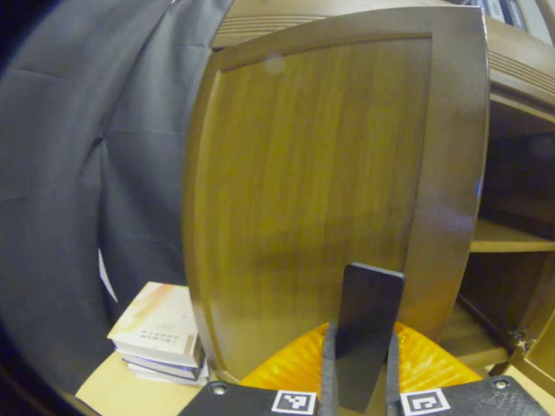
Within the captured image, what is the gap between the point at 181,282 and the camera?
892mm

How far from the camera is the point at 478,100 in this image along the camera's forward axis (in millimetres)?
91

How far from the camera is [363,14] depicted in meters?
0.127

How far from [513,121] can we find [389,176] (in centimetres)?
37.6

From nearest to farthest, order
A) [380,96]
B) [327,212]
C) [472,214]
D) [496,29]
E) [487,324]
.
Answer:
[472,214] < [380,96] < [327,212] < [496,29] < [487,324]

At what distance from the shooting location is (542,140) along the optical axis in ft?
0.930

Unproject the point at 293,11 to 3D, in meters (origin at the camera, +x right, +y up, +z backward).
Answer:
(-0.006, 0.284, -0.247)

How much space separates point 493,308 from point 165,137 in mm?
1105

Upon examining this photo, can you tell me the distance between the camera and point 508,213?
0.398 m

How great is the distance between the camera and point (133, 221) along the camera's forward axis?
0.831 meters

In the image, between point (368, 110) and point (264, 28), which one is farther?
point (264, 28)

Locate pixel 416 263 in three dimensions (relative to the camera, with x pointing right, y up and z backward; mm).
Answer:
(76, -37, -129)

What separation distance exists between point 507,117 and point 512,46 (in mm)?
140

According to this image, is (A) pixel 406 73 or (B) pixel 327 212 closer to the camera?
(A) pixel 406 73

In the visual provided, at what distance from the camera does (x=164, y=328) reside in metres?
0.455

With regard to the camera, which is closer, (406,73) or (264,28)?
(406,73)

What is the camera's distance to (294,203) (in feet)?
0.583

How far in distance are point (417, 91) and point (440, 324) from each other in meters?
0.160

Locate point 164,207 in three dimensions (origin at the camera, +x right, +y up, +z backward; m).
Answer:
(-0.396, 0.000, -0.846)

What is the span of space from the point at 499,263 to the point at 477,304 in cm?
14.9

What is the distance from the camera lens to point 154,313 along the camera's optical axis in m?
0.505

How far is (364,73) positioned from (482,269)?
62.7 centimetres

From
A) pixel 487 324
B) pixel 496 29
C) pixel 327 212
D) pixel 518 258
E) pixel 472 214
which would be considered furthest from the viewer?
pixel 487 324
